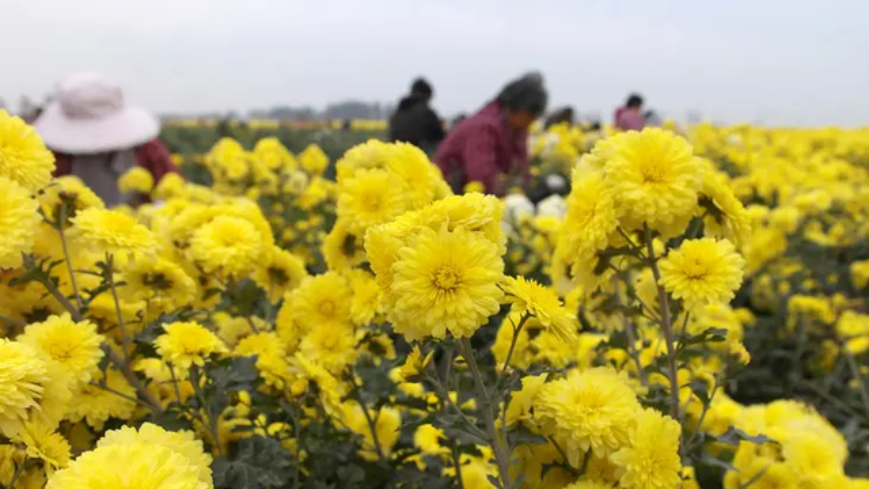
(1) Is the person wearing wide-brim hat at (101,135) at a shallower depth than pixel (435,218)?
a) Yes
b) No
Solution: b
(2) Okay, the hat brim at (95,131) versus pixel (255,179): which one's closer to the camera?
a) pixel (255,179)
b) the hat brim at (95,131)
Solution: b
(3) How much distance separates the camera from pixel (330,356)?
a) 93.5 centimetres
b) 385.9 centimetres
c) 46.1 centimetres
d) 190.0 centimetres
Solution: d
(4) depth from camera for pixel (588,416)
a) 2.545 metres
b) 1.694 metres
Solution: b
